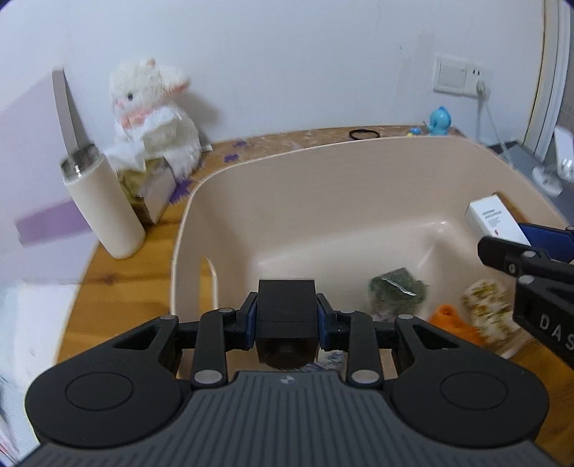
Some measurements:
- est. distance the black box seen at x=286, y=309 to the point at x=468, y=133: 0.680m
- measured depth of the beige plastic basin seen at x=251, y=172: 0.221m
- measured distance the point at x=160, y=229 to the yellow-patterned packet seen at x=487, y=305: 0.405m
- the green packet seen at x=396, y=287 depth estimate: 0.213m
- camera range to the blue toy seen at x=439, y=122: 0.434m
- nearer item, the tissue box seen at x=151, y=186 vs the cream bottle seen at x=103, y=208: the cream bottle
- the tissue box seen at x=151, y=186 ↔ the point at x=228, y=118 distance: 0.229m
